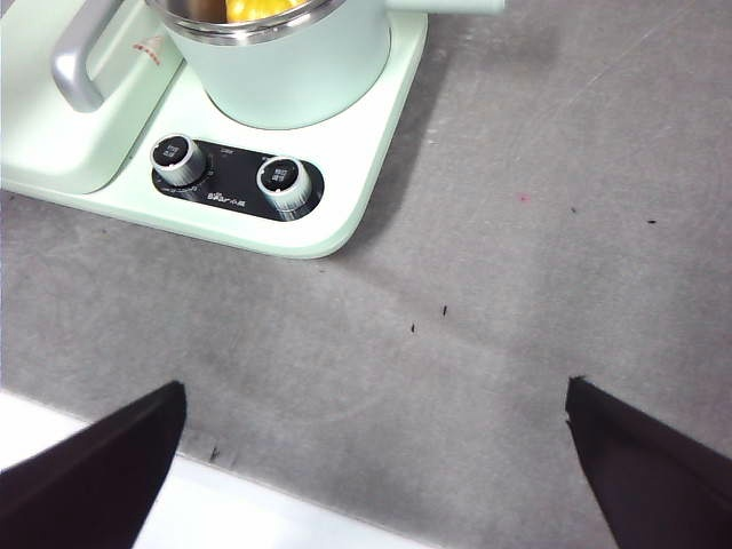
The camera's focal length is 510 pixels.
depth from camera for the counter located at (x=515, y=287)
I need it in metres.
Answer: 0.370
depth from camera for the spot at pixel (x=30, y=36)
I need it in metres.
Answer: 0.424
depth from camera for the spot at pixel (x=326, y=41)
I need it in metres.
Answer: 0.330
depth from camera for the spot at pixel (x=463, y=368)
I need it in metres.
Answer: 0.352
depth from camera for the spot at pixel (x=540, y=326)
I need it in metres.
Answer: 0.356
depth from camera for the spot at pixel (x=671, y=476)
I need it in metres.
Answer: 0.084
